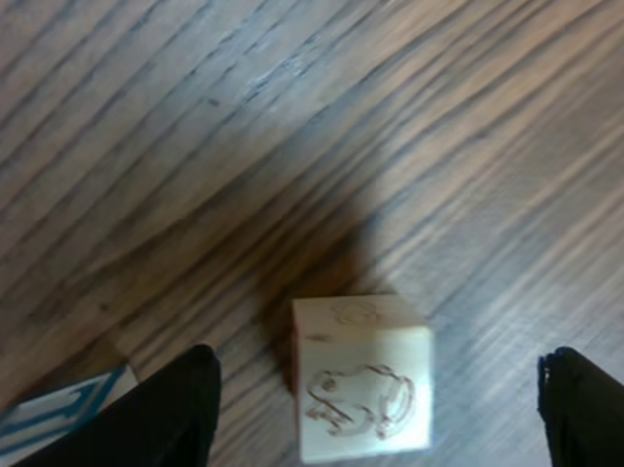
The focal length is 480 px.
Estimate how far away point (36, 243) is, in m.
0.118
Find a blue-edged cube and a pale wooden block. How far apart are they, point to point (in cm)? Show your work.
Blue-edged cube: at (37, 416), depth ≈ 11.0 cm
Pale wooden block: at (363, 394), depth ≈ 10.7 cm
Offset in the image plane ≈ 7.6 cm
Depth offset = 11.0 - 10.7 = 0.3 cm
Distance = √(offset in the image plane² + depth offset²) = √(7.6² + 0.3²) = 7.6 cm
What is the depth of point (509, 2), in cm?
13.8
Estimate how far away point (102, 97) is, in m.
0.118
